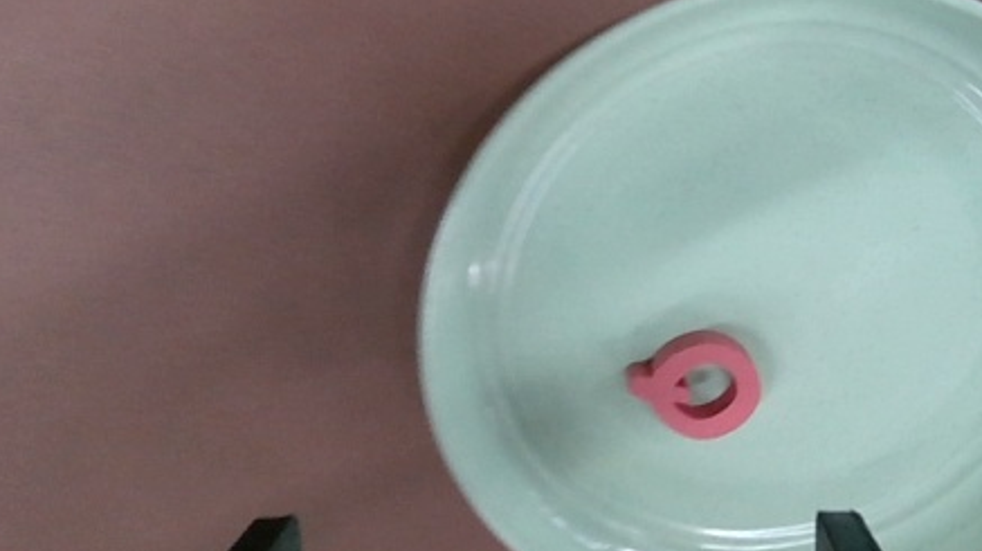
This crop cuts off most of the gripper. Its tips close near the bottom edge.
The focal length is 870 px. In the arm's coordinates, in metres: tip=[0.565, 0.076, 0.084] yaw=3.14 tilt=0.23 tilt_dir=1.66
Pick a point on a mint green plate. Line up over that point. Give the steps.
Mint green plate: pixel (848, 172)
Where the gripper would land: (567, 314)
Offset right in the picture ≈ 0.079 m
Offset up in the picture ≈ 0.040 m
Picture right, in the arm's axes = (cos(yaw), sin(yaw)) = (cos(3.14), sin(3.14)) = (-1.000, 0.002)
Picture up, in the arm's axes = (-sin(yaw), cos(yaw)) = (-0.002, -1.000)
Move = offset right × picture right + offset up × picture up = 0.079 × (-1.000, 0.002) + 0.040 × (-0.002, -1.000) = (-0.079, -0.040) m
Target = tip + move = (0.565, 0.076) + (-0.079, -0.040) = (0.486, 0.036) m
Length of the move = √((-0.079)² + (-0.040)²) = 0.089 m
Lined up before moving (within 0.02 m)? 0.089 ≥ 0.02, so no
